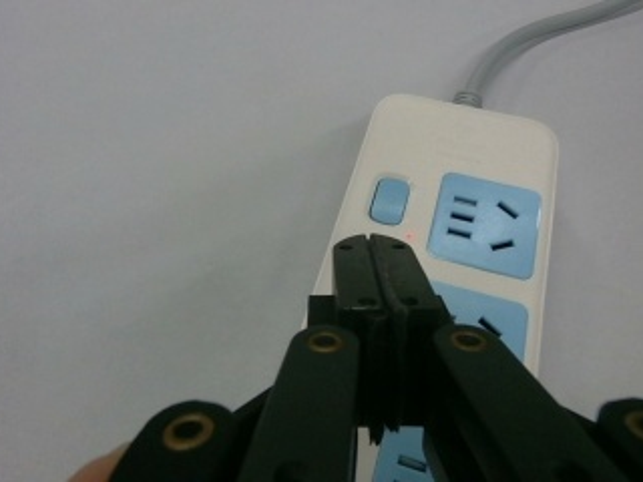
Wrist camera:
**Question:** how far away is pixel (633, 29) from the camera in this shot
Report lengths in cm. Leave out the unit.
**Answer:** 22.3

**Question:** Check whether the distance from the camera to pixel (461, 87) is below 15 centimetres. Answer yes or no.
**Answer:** no

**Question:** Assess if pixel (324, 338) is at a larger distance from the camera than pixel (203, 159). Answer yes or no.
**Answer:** no

